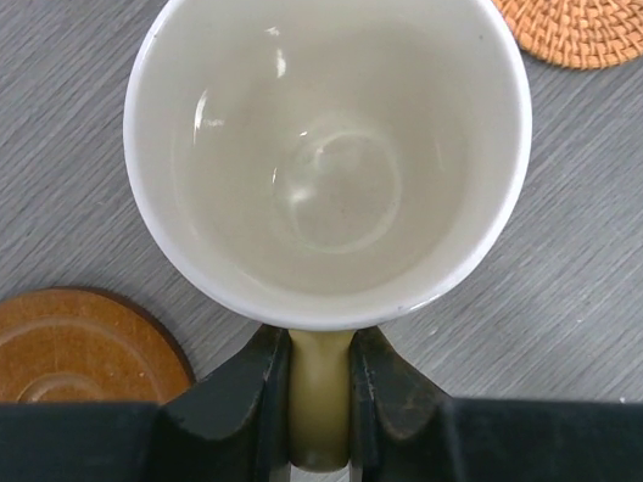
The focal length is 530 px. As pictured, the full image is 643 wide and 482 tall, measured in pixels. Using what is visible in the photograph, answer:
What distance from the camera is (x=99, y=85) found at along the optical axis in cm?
22.4

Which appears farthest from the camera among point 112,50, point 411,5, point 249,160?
point 112,50

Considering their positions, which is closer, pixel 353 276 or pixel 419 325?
pixel 353 276

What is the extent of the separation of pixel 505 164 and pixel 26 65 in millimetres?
209

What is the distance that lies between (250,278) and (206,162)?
1.13 inches

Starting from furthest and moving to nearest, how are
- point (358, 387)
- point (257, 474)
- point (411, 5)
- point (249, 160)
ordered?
point (249, 160) → point (411, 5) → point (358, 387) → point (257, 474)

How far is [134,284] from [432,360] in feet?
0.436

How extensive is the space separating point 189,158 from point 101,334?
13.2 centimetres

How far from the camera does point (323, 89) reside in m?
0.135

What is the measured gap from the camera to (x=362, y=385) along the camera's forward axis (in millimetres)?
90

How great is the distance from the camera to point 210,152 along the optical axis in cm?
11.8

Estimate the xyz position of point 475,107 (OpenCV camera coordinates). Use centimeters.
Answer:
(3.3, -2.8, 11.3)

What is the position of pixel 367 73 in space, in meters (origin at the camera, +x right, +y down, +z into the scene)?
(0.011, -0.041, 0.129)

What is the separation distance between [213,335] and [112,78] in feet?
0.383

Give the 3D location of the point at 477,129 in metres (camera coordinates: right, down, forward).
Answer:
(0.034, -0.024, 0.113)

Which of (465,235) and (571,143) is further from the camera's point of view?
(571,143)

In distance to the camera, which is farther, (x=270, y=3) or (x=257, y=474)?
(x=270, y=3)

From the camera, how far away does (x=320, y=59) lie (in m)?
0.127

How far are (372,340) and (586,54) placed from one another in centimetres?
17.8

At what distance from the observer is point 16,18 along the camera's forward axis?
8.79 inches

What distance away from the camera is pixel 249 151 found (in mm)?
132

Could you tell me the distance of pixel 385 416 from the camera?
0.238ft

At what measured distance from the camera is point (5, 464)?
0.102 ft
